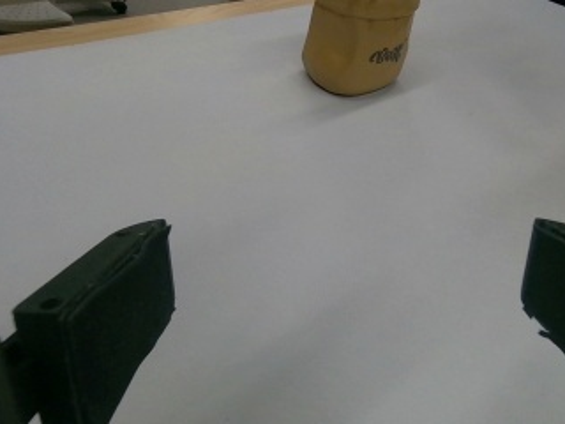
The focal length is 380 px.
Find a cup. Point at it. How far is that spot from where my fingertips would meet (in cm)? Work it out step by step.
Where the fingertips would meet: at (340, 237), depth ≈ 11.4 cm
Cup: at (357, 43), depth ≈ 27.4 cm
Ahead = object depth − fingertip depth = 27.4 − 11.4 = 16.0 cm
Right of the fingertips ≈ 2.6 cm
Down from the fingertips ≈ -12.8 cm
Straight-line distance = √(ahead² + right² + down²) = √(16.0² + 2.6² + (-12.8)²) = 20.7 cm
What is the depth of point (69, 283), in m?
0.065
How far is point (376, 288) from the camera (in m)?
0.183
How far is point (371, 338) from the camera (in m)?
0.165
